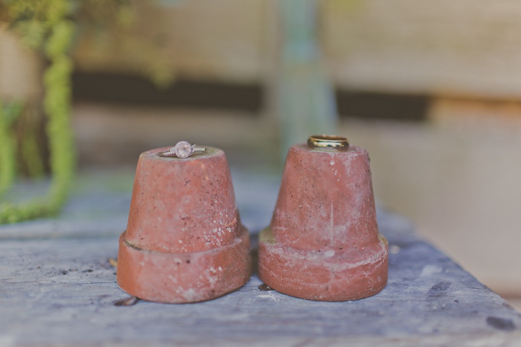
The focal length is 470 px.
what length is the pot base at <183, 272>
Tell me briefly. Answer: 6.1 cm end to end.
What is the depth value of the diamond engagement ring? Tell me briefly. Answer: Looks like 22.2 cm.
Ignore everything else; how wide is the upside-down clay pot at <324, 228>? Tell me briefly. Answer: Something like 7.1 cm.
